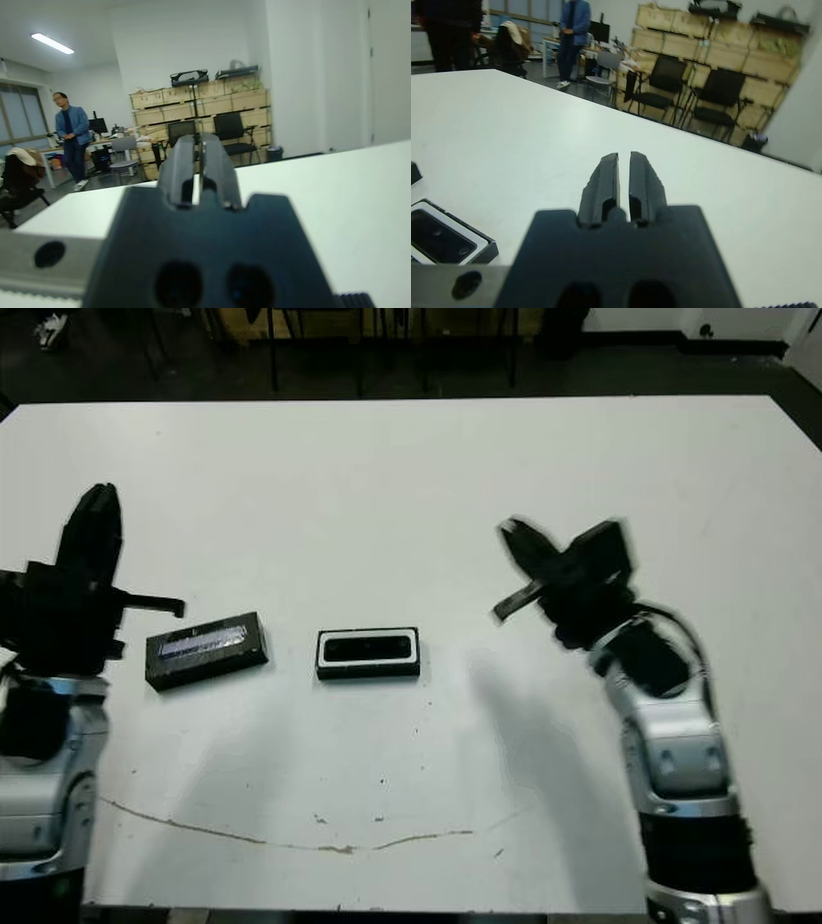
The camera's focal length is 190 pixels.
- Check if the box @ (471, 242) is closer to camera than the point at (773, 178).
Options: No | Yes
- Yes
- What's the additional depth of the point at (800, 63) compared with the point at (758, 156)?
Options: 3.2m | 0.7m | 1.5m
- 1.5m
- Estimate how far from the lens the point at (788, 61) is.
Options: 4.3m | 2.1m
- 2.1m
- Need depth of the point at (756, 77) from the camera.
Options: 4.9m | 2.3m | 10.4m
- 2.3m
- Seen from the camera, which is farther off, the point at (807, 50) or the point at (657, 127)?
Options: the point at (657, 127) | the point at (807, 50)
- the point at (807, 50)
